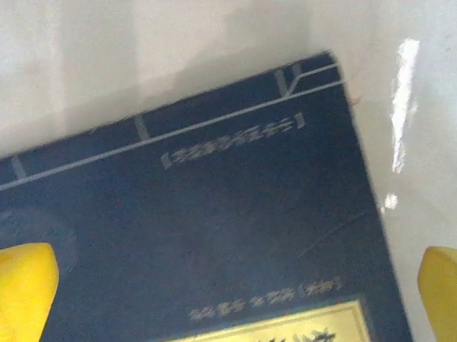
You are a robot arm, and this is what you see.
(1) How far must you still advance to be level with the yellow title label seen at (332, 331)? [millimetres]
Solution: Roughly 17 millimetres ahead of the tips.
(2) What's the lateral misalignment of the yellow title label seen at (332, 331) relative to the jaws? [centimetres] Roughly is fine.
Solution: My estimate is 3 centimetres right.
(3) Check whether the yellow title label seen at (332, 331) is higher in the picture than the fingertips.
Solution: No.
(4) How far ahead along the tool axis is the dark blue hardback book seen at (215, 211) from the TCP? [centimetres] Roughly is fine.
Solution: 3 centimetres or so.
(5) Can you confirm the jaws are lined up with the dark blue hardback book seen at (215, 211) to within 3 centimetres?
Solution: yes
